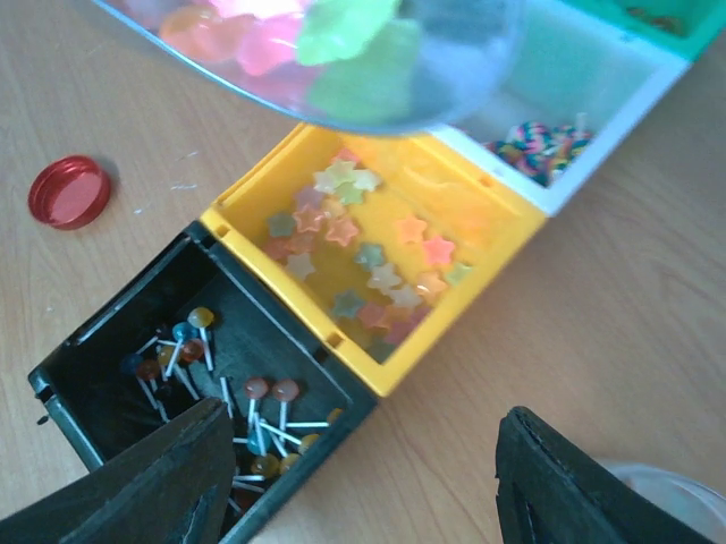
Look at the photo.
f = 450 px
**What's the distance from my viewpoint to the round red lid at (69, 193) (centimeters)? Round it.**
37 centimeters from the camera.

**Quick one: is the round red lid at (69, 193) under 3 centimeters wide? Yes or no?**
No.

